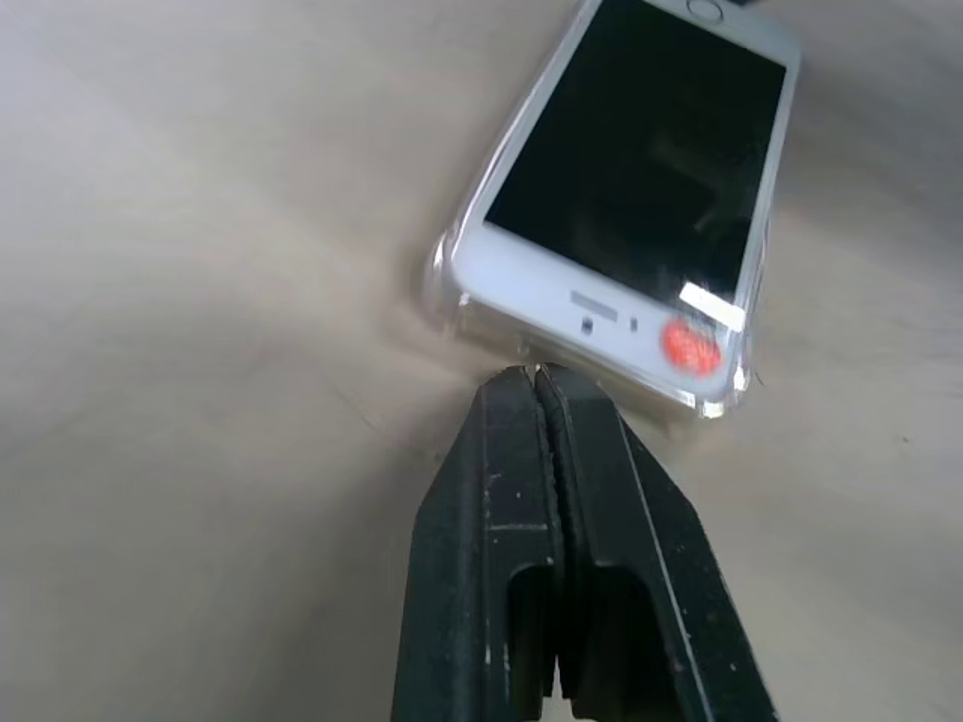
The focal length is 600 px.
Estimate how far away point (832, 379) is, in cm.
12.3
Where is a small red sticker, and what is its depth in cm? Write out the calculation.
Pixel: (694, 352)
Edge pixels: (662, 334), (716, 366)
Span in pixels = sqrt((716 - 662)**2 + (366 - 334)**2) = 63 px
True span ~ 1.1 cm
Depth = focal length * true span / span in pixels = 600 * 1.1 / 63 = 10.5 cm
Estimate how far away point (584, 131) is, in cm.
12.1
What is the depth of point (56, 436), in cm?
8.5
